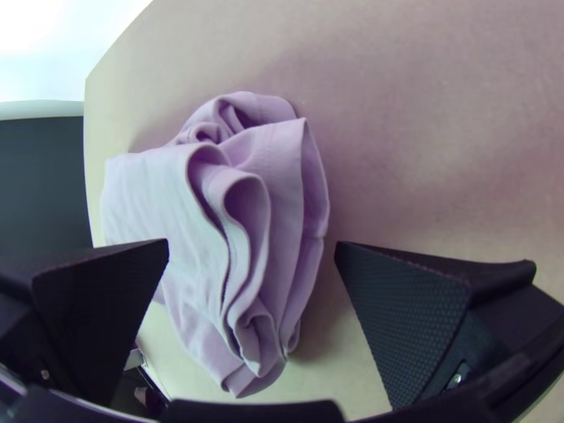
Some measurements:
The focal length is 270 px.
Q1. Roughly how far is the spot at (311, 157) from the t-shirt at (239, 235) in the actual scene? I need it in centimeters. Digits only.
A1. 4.2

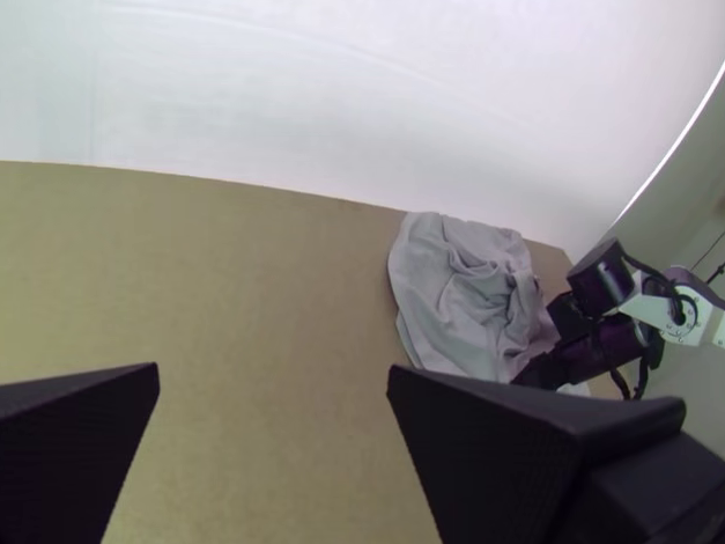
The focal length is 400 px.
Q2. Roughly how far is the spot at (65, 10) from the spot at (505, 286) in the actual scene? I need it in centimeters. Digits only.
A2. 68.8

